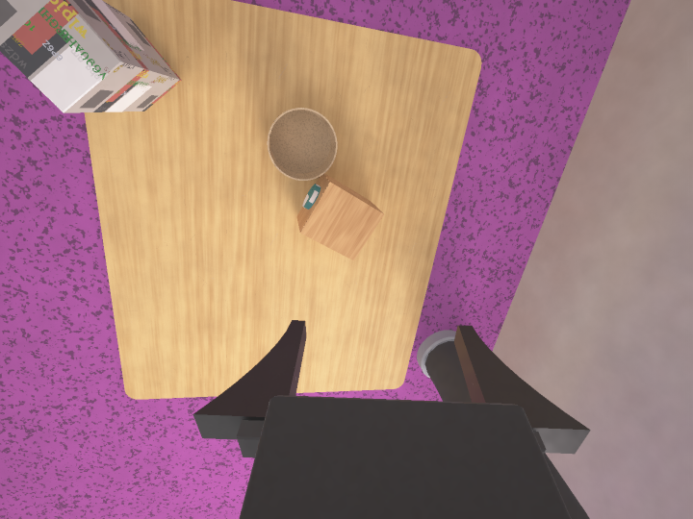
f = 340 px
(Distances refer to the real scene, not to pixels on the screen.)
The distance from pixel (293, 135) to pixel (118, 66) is 20 cm.
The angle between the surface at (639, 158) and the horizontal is 90°.
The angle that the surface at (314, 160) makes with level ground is 0°.
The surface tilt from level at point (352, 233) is 0°.
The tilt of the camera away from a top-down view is 26°.
